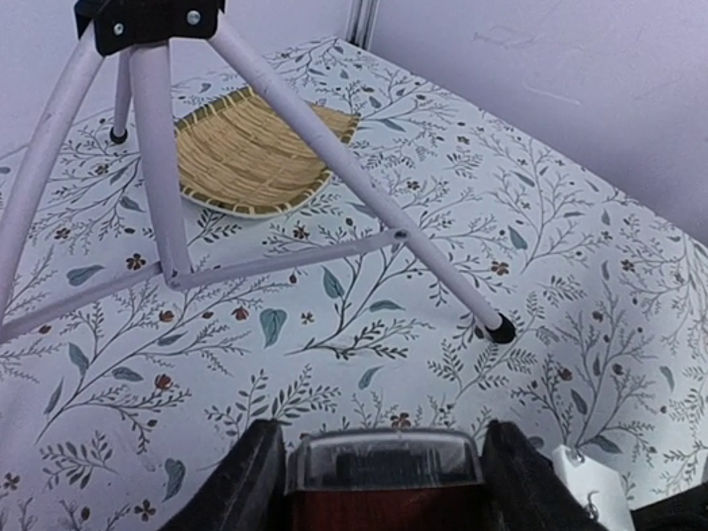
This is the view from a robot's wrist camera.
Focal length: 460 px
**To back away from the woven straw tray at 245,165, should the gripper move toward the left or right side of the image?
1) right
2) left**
1

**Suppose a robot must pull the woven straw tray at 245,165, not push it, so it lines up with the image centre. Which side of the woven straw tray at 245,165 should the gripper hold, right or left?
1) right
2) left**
1

